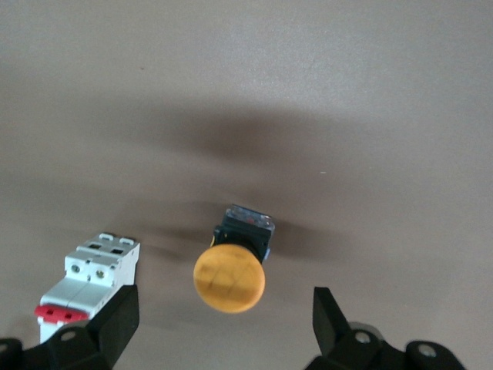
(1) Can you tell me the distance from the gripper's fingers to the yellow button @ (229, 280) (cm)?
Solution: roughly 1.4 cm
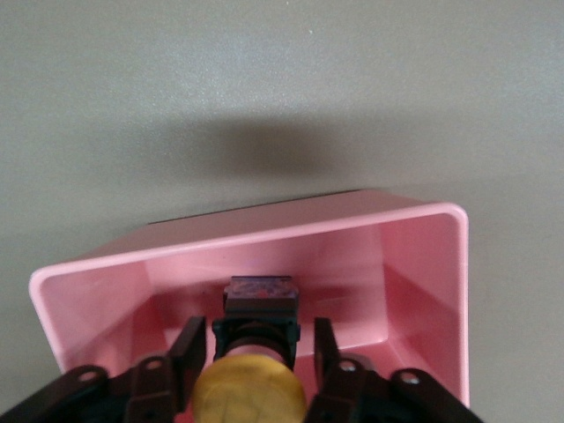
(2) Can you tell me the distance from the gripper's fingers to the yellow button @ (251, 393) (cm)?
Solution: roughly 5.9 cm
